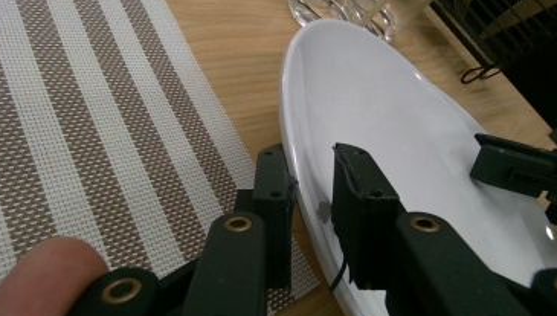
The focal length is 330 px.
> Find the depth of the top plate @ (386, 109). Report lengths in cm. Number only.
21.7
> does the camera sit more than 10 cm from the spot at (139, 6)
yes
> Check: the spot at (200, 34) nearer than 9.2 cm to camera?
no
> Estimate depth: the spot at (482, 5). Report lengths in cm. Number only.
36.0
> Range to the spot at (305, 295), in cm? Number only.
13.8
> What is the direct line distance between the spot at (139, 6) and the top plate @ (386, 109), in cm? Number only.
16.0
